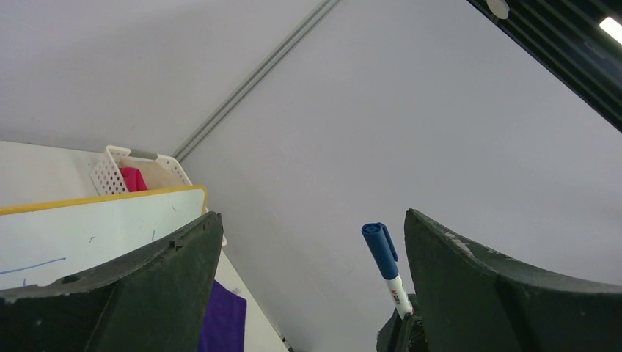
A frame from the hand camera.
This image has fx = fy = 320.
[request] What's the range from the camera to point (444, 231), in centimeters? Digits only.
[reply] 11.0
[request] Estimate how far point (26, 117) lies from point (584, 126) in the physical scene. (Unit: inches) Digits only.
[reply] 45.6
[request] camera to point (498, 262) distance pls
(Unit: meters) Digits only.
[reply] 0.084
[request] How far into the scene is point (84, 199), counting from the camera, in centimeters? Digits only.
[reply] 34.2
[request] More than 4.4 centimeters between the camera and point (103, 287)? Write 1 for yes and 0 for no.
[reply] 1
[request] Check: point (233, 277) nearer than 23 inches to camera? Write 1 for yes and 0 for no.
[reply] 0
